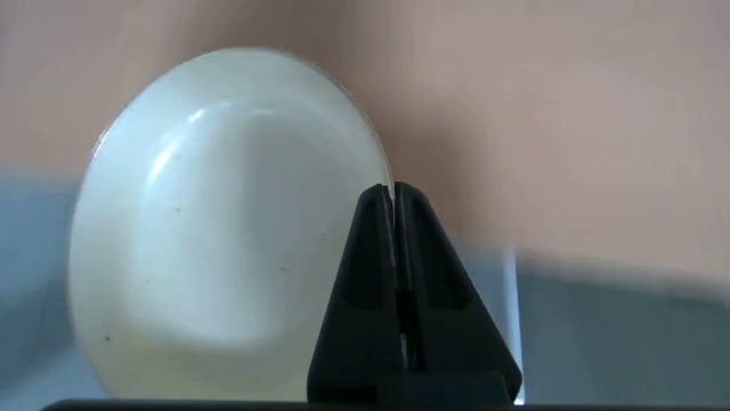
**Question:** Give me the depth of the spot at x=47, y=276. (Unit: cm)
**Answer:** 62.6

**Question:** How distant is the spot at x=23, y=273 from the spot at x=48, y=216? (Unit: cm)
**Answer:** 10.0

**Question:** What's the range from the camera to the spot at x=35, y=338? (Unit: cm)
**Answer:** 63.1

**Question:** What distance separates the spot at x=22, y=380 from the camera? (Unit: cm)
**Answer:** 62.3

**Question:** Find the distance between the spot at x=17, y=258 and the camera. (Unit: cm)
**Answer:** 57.1

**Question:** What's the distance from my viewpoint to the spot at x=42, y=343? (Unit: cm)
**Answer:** 64.4

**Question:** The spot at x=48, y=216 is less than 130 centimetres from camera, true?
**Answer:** yes

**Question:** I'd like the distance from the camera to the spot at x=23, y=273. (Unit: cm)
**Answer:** 59.0

